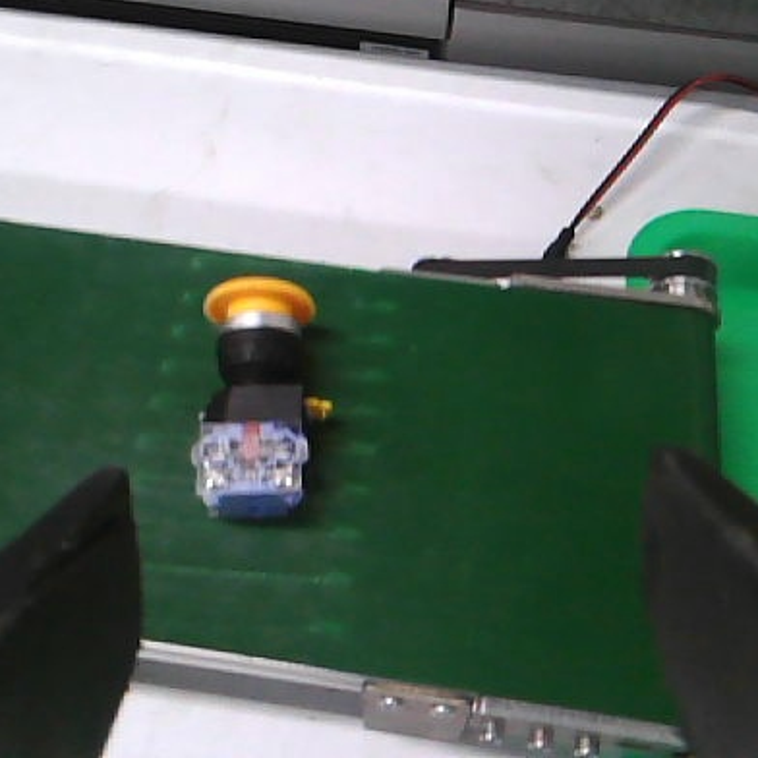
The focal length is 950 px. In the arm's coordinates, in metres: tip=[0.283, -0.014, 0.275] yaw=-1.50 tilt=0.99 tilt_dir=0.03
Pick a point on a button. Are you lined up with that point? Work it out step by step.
Button: pixel (254, 401)
Going straight down, the gripper lands: below the image
Error right in the image ≈ -0.038 m
Error up in the image ≈ 0.105 m
Image right, in the arm's axes = (cos(yaw), sin(yaw)) = (cos(-1.50), sin(-1.50)) = (0.071, -0.997)
Image up, in the arm's axes = (-sin(yaw), cos(yaw)) = (0.997, 0.071)
Move = error right × image right + error up × image up = -0.038 × (0.071, -0.997) + 0.105 × (0.997, 0.071) = (0.102, 0.045) m
Goal = tip + move = (0.283, -0.014) + (0.102, 0.045) = (0.385, 0.031) m
Length of the move = √(0.102² + 0.045²) = 0.111 m
Lined up (within 0.02 m)? 0.111 ≥ 0.02, so no
